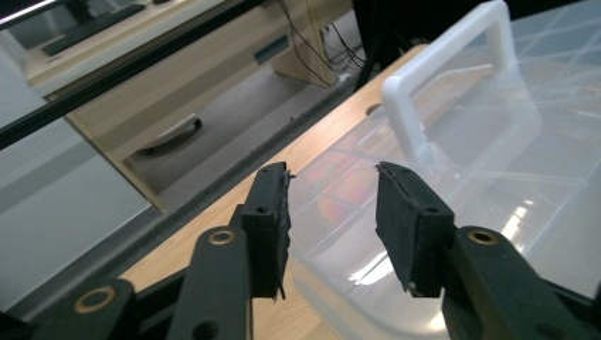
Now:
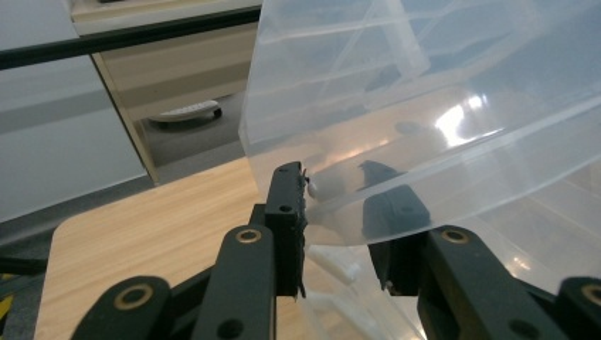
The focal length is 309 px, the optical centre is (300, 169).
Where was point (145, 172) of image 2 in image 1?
[149, 203]
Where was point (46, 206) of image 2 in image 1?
[68, 262]
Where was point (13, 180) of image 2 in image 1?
[30, 249]
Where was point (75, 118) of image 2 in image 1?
[67, 175]
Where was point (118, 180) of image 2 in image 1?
[126, 219]
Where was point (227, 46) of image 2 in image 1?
[187, 60]
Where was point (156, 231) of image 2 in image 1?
hidden
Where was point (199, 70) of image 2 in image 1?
[167, 92]
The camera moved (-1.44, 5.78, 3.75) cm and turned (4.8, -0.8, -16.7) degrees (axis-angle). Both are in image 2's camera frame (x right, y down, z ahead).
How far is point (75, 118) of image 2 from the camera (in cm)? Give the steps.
Same point in image 1: (67, 175)
Lens distortion: small
Without the rotation = (67, 175) rotated by (-4.8, 0.8, 16.7) degrees = (79, 135)
Parallax in y = 135 - 118 = 17 px
Pixels from centre = 135 - 169 = -34 px
Depth = (focal length * move down - pixels from centre * move ahead) / parallax = (309 * 5.78 - (-34) * 3.75) / 17 = (1786.02 - (-127.5)) / 17 = 1913.52 / 17 = 112.6 cm
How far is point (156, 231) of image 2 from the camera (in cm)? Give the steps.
Same point in image 1: hidden, so can't triangulate
Depth by eye ≈ 38.7 cm
